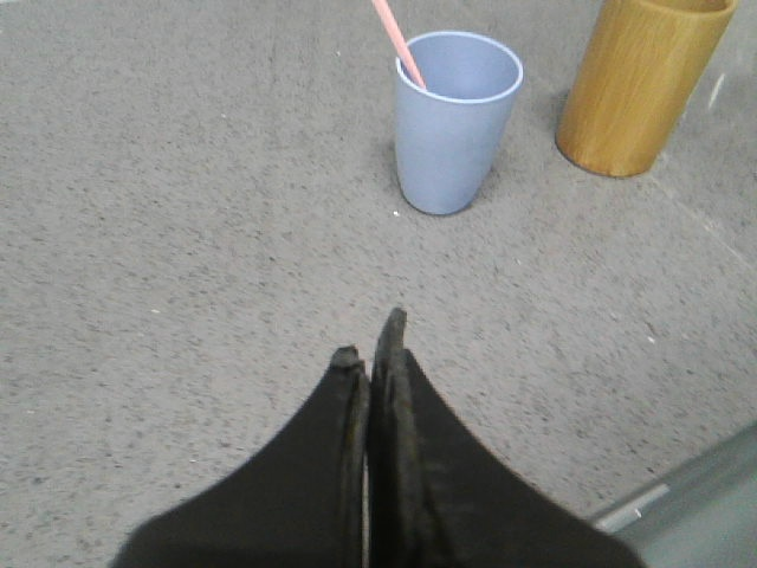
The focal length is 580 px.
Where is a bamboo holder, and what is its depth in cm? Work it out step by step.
Position in the image: (651, 47)
Edge pixels: (587, 47), (687, 97)
Apparent span = √((687 − 587)² + (97 − 47)²) = 112 px
Physical span ≈ 7.8 cm
Depth = focal length × physical span / apparent span = 580 × 7.8 / 112 = 40.4 cm
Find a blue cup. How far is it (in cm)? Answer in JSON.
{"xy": [451, 124], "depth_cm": 34.5}
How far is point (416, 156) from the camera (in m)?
0.378
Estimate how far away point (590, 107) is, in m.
0.434
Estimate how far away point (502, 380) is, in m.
0.337
